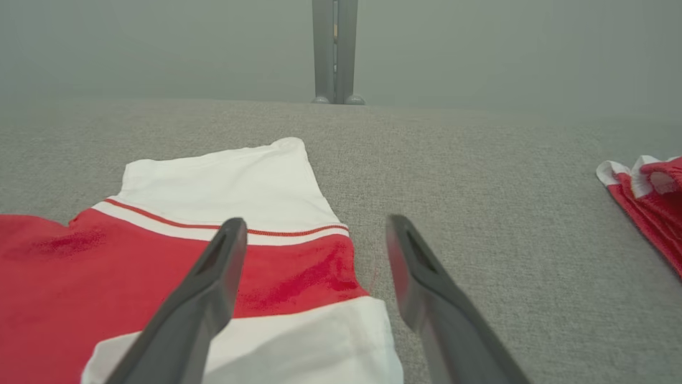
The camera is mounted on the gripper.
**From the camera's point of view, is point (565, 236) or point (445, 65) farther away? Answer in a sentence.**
It's point (445, 65).

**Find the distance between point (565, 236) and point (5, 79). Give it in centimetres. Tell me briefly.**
104.6 cm or so.

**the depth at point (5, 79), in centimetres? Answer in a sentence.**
It's roughly 70.1 cm from the lens.

